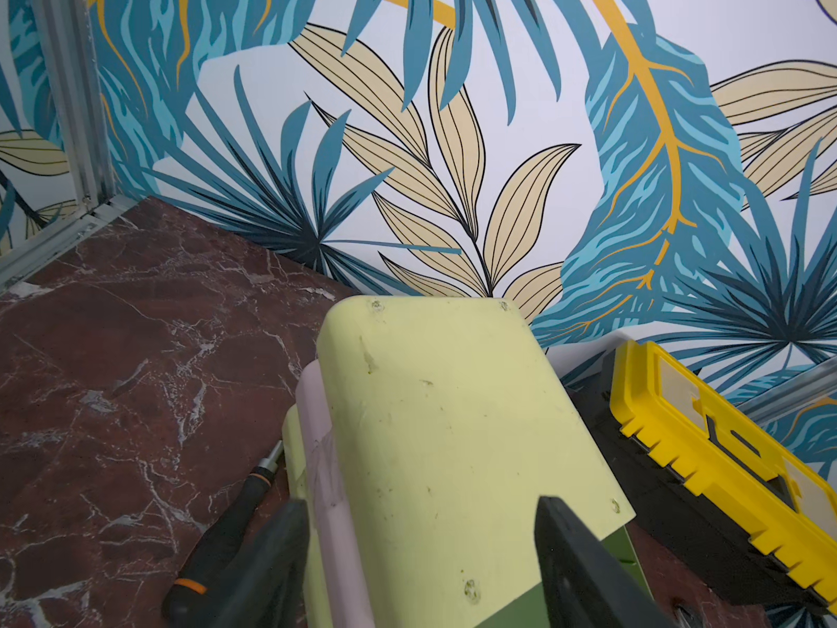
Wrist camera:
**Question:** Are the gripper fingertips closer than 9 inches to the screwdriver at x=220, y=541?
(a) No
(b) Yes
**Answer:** (a) No

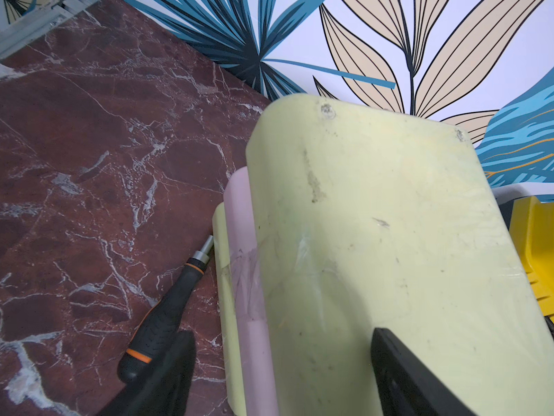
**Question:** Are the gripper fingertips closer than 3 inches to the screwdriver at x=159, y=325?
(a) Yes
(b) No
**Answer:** (b) No

